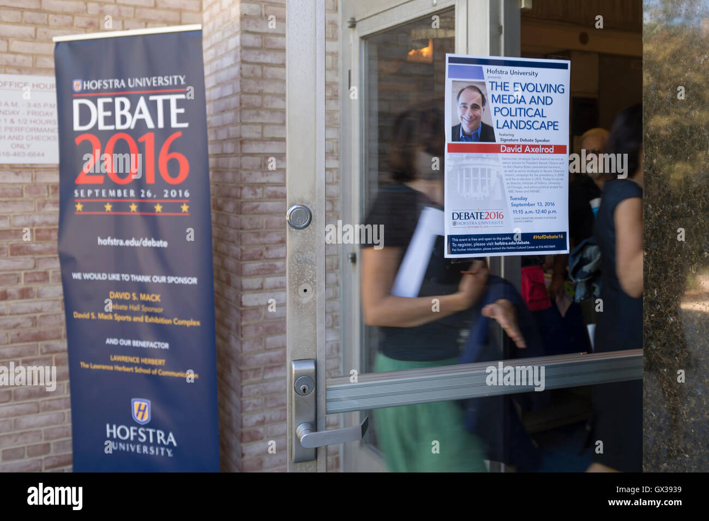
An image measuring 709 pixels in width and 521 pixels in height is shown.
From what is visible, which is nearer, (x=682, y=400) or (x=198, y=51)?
(x=682, y=400)

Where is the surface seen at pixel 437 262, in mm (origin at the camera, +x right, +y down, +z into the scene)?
(206, 5, 1545)

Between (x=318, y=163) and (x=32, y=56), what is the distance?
2708 mm

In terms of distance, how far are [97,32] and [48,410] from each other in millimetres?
2089

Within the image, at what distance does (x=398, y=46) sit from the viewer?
152 centimetres

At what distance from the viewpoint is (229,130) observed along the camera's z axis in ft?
10.4

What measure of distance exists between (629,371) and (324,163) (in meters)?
1.01

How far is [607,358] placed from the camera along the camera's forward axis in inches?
65.9

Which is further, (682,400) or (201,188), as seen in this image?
(201,188)

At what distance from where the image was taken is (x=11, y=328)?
3.37m

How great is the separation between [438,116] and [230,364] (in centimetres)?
214

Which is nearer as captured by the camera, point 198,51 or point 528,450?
point 528,450

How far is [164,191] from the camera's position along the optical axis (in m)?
2.93

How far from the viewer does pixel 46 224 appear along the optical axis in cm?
343

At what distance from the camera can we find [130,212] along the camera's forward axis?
2969 millimetres

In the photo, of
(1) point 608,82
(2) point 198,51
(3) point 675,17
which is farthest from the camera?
(2) point 198,51

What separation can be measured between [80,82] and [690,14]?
2.60m

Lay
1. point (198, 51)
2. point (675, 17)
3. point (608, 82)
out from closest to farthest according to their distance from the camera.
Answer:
1. point (675, 17)
2. point (608, 82)
3. point (198, 51)

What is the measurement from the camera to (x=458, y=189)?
1531 millimetres

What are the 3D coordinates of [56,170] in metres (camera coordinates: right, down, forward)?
(-1.67, -0.50, 3.47)

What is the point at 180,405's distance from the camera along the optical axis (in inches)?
116

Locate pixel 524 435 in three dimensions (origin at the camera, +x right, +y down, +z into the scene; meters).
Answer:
(0.46, 0.47, 1.67)
